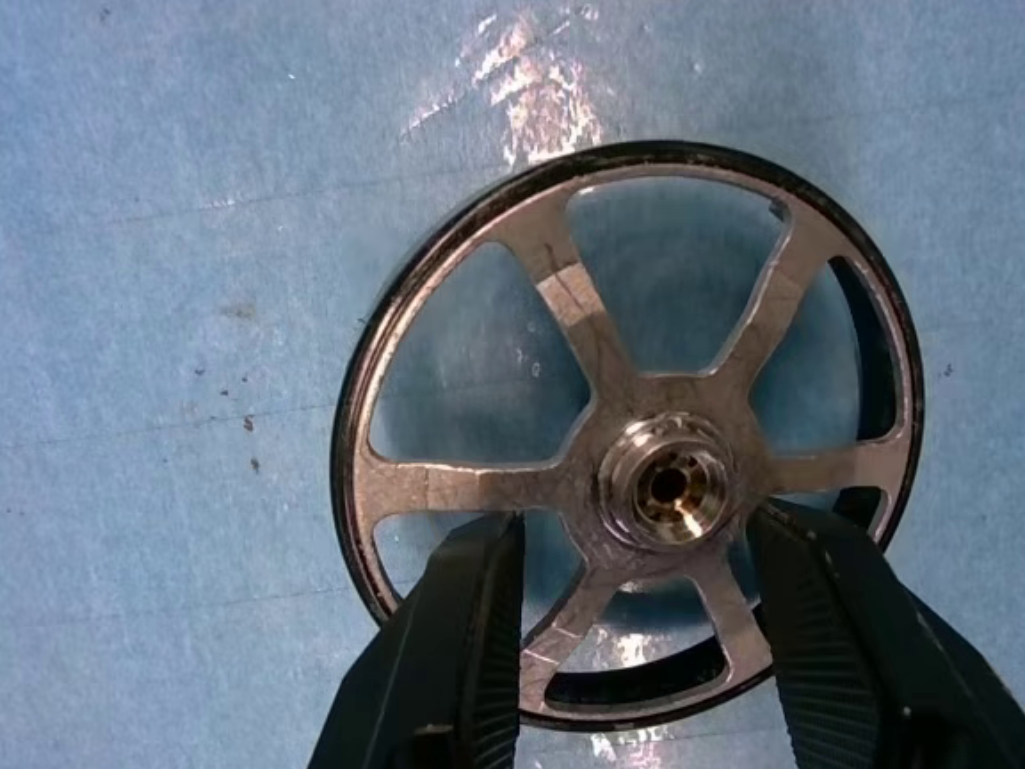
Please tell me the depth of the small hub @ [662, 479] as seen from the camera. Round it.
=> It's roughly 10 centimeters from the lens.
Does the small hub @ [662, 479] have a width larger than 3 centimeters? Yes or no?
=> No.
